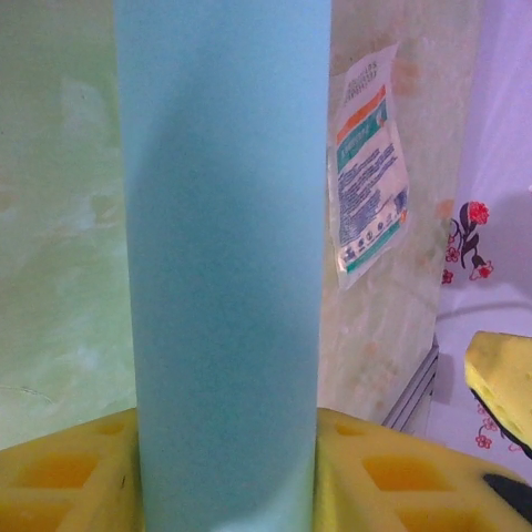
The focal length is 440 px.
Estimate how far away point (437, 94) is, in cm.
37.8
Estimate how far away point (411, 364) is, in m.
0.492
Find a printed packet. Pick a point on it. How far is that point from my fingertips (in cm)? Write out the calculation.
Where the fingertips would meet: at (228, 401), depth: about 9.5 cm
Printed packet: at (368, 177), depth: about 25.4 cm
Ahead = object depth - fingertip depth = 25.4 - 9.5 = 15.9 cm
Right of the fingertips: about 8.4 cm
Down from the fingertips: about -8.1 cm
Straight-line distance = sqrt(ahead^2 + right^2 + down^2) = sqrt(15.9^2 + 8.4^2 + (-8.1)^2) = 19.7 cm
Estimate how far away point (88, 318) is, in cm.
12.1
